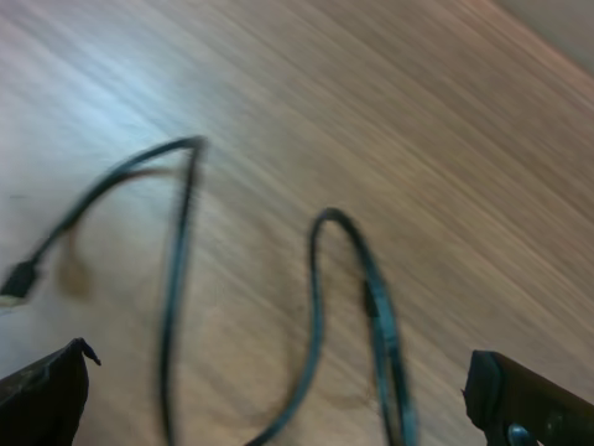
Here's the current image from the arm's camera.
In this image, the small plug located at (x=10, y=295) sits on the gripper's left.
In the gripper's forward direction, the gap from the tips to the small plug located at (x=10, y=295) measures 11.2 cm.
